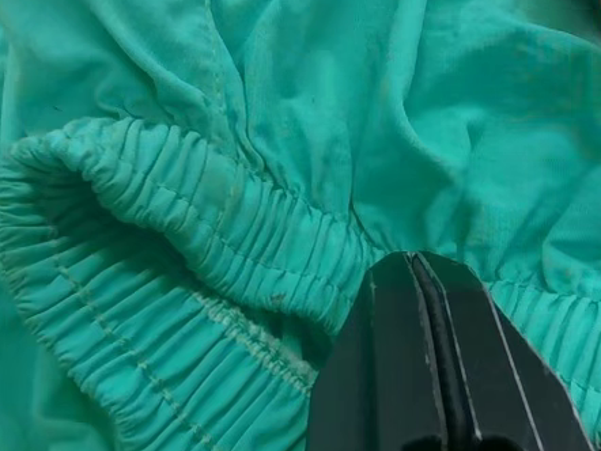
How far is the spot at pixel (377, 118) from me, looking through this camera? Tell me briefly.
Roughly 3.9 in from the viewpoint.
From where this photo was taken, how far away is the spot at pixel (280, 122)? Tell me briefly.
Close to 4.0 in.
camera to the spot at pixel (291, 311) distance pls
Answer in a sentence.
Its depth is about 3.7 in.
